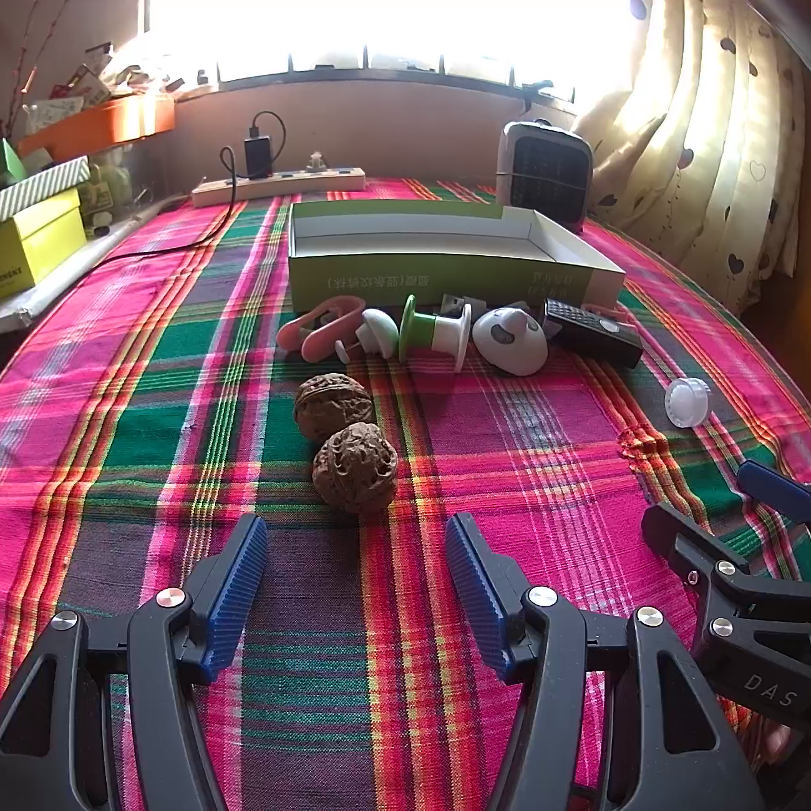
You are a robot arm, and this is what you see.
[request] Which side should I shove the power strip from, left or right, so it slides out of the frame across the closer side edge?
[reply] right
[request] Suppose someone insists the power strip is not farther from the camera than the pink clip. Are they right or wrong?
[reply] wrong
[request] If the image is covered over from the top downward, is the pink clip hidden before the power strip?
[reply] no
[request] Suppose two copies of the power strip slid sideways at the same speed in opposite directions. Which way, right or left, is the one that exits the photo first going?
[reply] left
